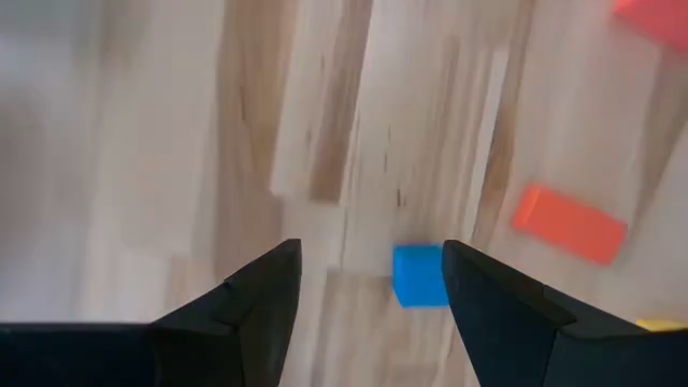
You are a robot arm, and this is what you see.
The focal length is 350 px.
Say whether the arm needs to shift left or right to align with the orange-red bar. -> Right
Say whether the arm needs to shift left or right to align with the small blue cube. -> Right
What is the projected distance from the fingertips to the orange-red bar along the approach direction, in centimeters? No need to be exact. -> About 10 centimeters
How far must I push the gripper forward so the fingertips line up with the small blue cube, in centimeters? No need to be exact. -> About 8 centimeters
